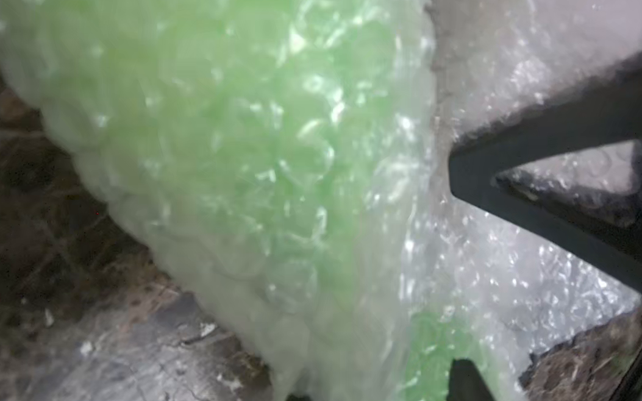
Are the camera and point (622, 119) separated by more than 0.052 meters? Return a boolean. true
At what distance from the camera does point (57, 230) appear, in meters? ~0.131 meters
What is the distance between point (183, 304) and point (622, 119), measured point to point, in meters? ~0.142 meters
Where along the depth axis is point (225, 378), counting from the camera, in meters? ~0.159 meters
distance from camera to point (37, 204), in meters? ~0.128 meters
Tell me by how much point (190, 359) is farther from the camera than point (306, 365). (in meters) ~0.055 meters
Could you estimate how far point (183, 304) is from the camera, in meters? ~0.149 meters
